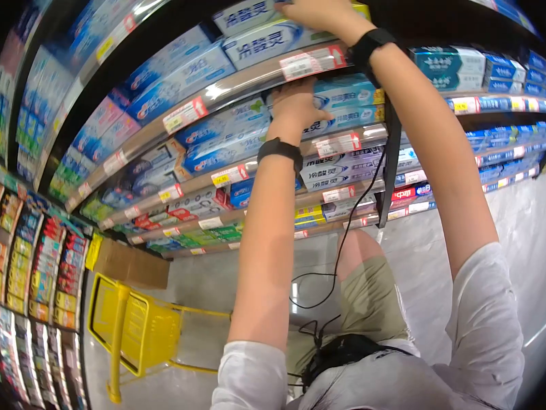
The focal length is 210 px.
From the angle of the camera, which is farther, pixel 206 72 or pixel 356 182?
pixel 356 182

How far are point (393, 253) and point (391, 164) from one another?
41.7cm

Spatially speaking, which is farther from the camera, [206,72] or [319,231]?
[319,231]

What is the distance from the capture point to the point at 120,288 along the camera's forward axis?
35.8 centimetres

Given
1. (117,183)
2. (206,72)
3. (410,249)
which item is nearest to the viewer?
(206,72)

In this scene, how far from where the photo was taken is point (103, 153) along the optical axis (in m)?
0.387

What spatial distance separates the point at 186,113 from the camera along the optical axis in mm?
321

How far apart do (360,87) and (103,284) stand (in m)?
1.092

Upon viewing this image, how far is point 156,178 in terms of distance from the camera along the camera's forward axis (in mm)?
513

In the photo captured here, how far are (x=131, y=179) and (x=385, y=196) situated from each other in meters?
0.803

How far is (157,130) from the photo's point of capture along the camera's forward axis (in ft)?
1.170

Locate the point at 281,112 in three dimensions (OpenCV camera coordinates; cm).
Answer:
(1.3, -14.3, 30.5)

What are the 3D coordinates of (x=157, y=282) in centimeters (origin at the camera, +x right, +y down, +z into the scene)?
(-71.0, 47.3, 108.6)

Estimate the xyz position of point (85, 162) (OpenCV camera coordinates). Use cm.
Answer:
(-51.7, -12.3, 39.7)

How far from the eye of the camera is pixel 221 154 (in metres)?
0.457

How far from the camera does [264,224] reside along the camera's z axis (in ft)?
0.744

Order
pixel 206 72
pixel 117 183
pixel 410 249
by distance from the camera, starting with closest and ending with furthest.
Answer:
pixel 206 72 → pixel 117 183 → pixel 410 249

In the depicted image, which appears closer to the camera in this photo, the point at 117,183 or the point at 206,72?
the point at 206,72

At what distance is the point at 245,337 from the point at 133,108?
418mm

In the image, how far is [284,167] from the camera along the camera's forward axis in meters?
0.251

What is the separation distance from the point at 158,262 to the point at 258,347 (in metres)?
1.091

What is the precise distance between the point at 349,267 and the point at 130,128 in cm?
65.0

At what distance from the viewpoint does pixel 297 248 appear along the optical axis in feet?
3.074
